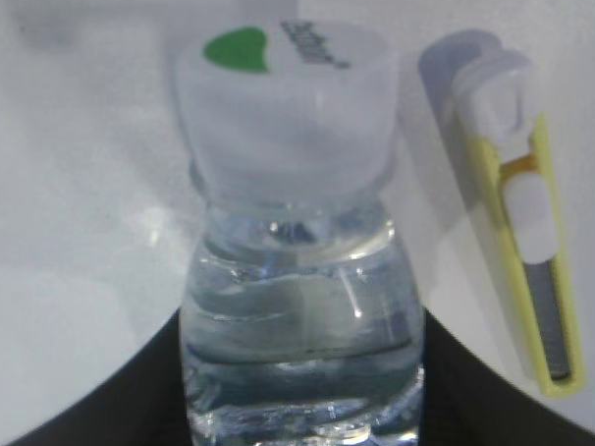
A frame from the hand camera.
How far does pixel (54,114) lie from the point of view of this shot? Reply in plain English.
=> In camera coordinates, pixel (54,114) has a depth of 10.3 cm.
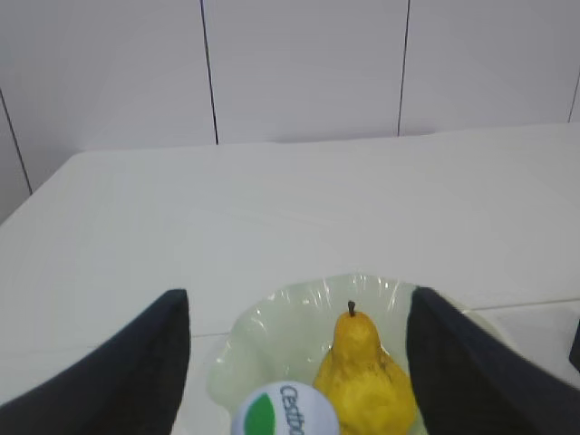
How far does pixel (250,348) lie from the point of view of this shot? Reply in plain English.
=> In camera coordinates, pixel (250,348) has a depth of 35.6 cm.
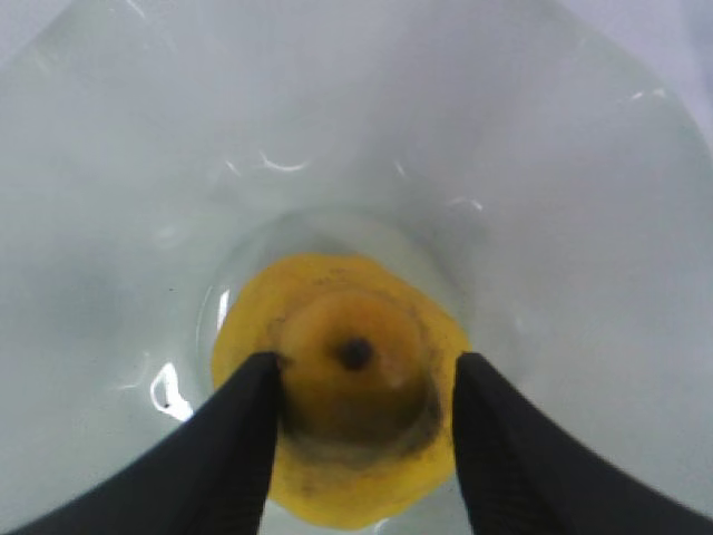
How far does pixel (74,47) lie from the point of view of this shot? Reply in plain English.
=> In camera coordinates, pixel (74,47) has a depth of 13.4 cm.
